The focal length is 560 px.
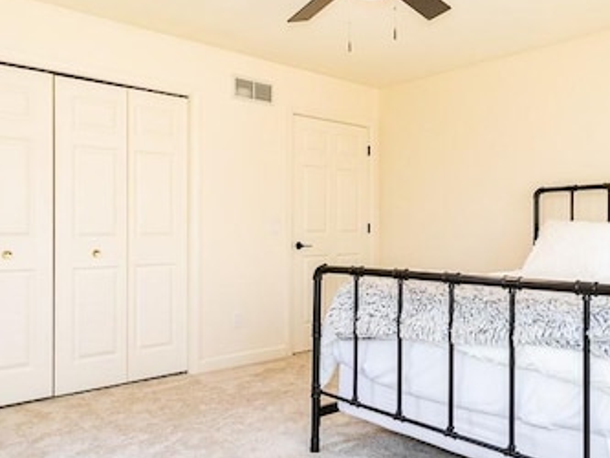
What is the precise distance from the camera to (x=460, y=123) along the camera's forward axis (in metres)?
4.60

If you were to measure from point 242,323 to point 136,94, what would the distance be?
6.04 ft

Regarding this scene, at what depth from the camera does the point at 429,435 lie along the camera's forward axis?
2.14m

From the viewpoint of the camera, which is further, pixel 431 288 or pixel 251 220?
pixel 251 220

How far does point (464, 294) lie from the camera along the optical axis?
214 centimetres

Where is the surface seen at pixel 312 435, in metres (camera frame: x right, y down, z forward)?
(0.04, 0.96, 2.57)

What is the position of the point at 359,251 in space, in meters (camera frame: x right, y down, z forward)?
(0.53, 0.22, 5.19)

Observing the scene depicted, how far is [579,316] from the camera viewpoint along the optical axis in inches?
67.1

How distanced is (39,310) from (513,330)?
9.59ft

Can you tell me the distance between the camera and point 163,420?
3.10 meters

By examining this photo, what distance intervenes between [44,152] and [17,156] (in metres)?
0.15

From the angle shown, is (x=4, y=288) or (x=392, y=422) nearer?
(x=392, y=422)

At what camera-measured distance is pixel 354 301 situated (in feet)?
7.88

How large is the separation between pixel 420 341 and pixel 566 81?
105 inches

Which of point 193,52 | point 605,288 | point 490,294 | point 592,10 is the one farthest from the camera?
point 193,52

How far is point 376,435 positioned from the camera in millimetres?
2784

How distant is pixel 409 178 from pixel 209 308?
2.12 m

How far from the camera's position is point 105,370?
3.82 meters

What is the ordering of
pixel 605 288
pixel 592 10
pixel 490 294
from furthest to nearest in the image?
1. pixel 592 10
2. pixel 490 294
3. pixel 605 288

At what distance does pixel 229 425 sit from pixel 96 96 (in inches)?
90.5

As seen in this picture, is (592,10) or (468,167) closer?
(592,10)

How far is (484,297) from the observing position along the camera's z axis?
2.03 meters

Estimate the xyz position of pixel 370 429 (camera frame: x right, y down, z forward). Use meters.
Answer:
(0.35, 1.05, 2.87)
